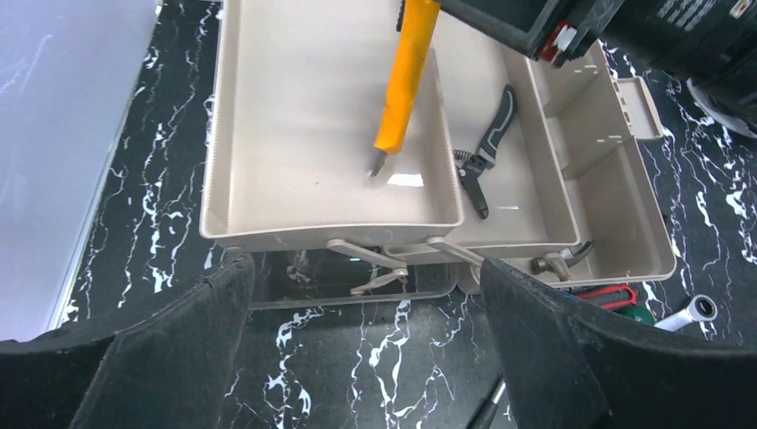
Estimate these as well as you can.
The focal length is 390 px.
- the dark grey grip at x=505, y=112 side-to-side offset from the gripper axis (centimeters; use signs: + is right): +14
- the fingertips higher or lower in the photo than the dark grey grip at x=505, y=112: lower
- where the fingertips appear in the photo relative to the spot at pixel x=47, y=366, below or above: above
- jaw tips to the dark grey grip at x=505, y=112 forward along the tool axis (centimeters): 26
